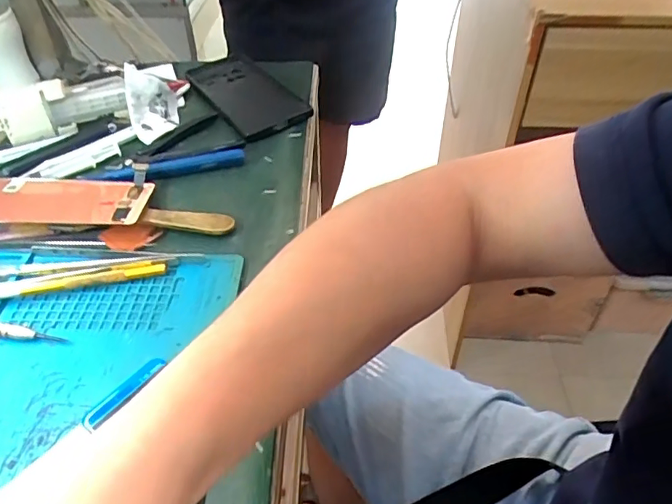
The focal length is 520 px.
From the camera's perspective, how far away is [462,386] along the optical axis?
1.892 feet

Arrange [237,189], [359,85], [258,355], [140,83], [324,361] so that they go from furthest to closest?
[359,85]
[140,83]
[237,189]
[324,361]
[258,355]

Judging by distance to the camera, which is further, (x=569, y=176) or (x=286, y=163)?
(x=286, y=163)

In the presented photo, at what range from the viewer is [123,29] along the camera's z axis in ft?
1.88

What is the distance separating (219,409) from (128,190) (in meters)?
0.30

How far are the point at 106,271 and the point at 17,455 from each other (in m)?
0.13

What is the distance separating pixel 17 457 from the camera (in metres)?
0.28

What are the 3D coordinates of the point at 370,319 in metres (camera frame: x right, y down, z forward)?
(0.016, 0.031, 0.245)

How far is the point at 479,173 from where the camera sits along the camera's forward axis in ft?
0.97

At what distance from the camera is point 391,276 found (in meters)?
0.26

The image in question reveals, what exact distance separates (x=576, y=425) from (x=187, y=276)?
1.353 ft

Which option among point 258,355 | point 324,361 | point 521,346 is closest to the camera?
point 258,355

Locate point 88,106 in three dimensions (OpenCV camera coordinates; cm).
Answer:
(-24.5, -14.4, 51.1)

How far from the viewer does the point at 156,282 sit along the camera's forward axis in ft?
1.20

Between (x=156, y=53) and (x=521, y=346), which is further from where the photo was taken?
(x=521, y=346)

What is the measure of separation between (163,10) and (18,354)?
106.0cm

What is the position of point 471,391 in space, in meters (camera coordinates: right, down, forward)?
(0.145, 0.151, 0.568)

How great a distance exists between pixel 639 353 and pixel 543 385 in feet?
0.76

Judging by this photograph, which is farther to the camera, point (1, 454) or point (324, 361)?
point (1, 454)

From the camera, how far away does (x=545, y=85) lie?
2.374ft

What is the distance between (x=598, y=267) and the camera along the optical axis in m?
0.29

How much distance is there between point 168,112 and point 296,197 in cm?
19.4

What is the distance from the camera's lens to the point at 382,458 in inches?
21.88
